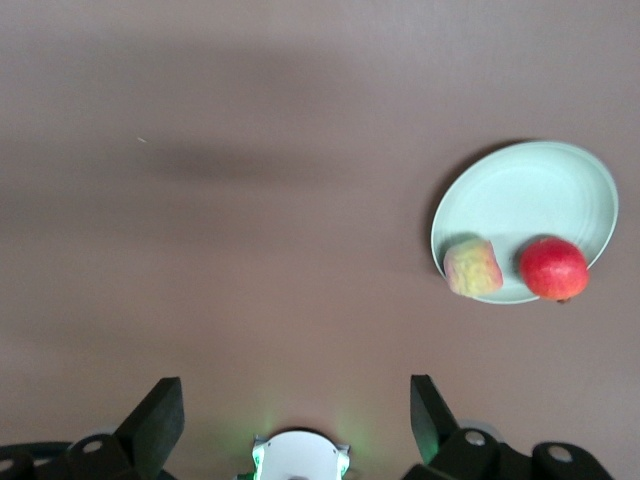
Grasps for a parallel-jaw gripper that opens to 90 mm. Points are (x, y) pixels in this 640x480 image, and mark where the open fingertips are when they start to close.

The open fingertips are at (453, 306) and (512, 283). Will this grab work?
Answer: No

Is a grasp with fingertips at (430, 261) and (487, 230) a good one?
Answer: No

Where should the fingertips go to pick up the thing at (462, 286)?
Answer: [[437, 275], [503, 256]]

